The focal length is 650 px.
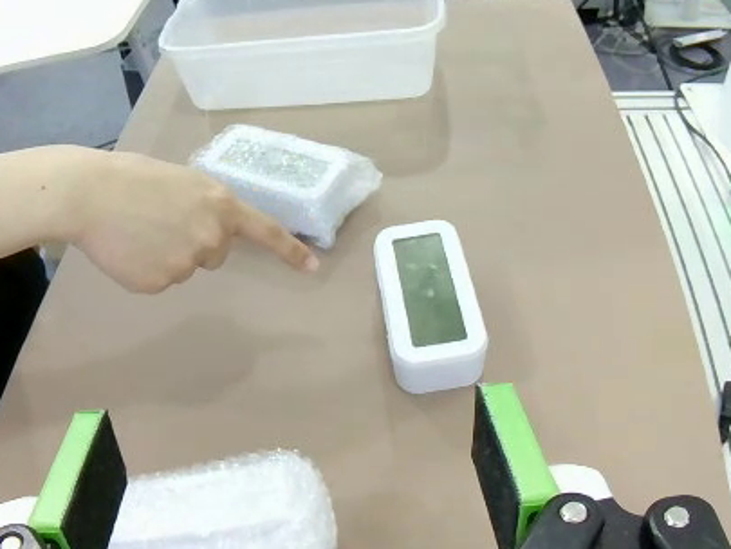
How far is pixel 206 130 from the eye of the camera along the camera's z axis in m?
0.740

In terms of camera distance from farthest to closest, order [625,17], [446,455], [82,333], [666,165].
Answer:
[625,17] → [666,165] → [82,333] → [446,455]

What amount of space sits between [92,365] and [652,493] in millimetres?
463

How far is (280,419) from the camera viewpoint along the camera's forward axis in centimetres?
49.2

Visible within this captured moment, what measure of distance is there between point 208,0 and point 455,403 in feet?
2.008

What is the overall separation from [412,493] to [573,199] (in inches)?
12.98

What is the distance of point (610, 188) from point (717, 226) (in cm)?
23.5

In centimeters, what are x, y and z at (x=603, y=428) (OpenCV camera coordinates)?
(18.0, 11.6, 46.3)

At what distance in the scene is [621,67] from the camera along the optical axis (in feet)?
7.518

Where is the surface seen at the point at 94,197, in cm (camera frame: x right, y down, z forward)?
(-15.9, -4.4, 36.3)

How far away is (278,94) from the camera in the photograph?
0.736 metres

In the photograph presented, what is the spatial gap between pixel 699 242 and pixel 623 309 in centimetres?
28.7

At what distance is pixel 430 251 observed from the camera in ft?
1.736

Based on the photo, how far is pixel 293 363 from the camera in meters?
0.524

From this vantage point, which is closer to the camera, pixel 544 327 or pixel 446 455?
pixel 446 455

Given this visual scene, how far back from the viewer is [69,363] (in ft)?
1.759

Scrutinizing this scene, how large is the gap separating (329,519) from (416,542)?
3.19 inches

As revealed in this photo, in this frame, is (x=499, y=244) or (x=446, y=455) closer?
(x=446, y=455)

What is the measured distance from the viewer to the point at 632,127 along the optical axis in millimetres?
877

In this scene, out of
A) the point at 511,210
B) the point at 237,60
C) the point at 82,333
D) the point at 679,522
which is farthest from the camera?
the point at 237,60

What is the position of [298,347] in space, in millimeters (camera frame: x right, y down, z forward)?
(-54, 60, 534)

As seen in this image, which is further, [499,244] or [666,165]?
[666,165]

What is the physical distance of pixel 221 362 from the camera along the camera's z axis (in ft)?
1.740
